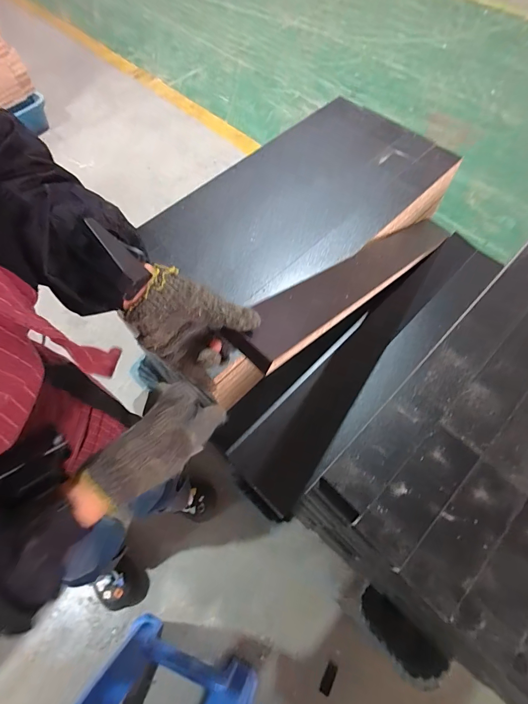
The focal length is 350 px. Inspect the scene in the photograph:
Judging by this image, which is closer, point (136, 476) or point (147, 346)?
point (136, 476)

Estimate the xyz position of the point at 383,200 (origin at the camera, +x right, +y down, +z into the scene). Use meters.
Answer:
(0.252, -0.321, 0.736)

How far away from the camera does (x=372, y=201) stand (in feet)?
2.419

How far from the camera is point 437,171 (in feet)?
2.546

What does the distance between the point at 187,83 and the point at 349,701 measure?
9.034 ft

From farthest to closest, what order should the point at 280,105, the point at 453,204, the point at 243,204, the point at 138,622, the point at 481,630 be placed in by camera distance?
the point at 280,105 → the point at 453,204 → the point at 138,622 → the point at 243,204 → the point at 481,630

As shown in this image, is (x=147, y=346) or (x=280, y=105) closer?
(x=147, y=346)

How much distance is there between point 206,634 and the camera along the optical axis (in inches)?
35.87

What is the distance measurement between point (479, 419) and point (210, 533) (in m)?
0.798

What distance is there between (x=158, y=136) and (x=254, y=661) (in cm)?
233.9

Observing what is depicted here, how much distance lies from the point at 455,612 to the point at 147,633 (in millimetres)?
817

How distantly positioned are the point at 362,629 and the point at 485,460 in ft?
1.933

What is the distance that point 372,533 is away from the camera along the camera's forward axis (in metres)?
0.471

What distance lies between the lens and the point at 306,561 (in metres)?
0.920

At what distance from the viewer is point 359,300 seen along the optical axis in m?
0.531

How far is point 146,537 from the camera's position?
3.307 ft

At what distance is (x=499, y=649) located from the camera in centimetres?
40.9

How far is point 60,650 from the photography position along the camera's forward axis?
0.904 metres

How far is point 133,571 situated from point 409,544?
0.836m

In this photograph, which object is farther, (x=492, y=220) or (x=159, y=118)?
(x=159, y=118)

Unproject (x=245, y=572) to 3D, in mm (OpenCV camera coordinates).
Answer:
(-51, 606, 958)

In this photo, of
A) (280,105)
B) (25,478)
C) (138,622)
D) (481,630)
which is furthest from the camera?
(280,105)

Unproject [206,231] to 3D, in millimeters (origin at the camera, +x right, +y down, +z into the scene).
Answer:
(-120, -251, 729)
